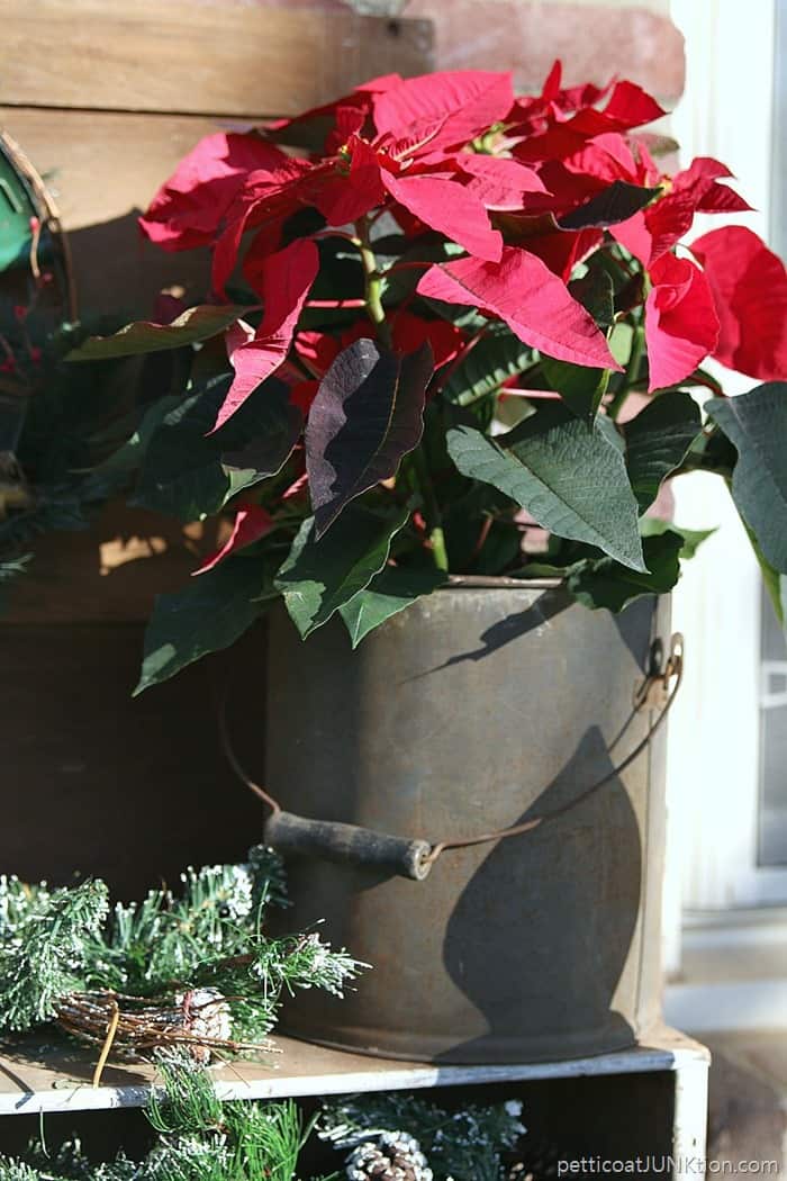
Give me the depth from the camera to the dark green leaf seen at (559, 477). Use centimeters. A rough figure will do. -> ~125 cm
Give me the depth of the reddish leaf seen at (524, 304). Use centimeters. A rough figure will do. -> ~122 cm
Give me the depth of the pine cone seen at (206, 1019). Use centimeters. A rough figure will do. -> ~127 cm
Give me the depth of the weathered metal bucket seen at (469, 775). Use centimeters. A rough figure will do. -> ~130 cm
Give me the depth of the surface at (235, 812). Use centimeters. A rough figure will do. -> ~155 cm
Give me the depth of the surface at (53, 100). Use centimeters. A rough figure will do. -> ~152 cm
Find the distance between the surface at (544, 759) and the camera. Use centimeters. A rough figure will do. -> ~131 cm
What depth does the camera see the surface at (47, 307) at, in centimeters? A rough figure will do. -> ~152 cm
